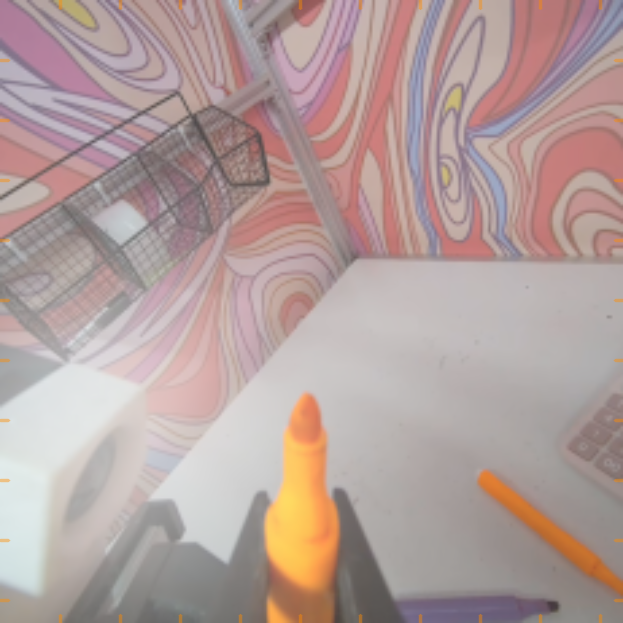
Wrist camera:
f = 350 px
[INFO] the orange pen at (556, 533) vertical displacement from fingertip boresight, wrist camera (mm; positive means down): +183
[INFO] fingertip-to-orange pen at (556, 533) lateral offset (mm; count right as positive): +208
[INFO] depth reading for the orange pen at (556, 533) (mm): 274
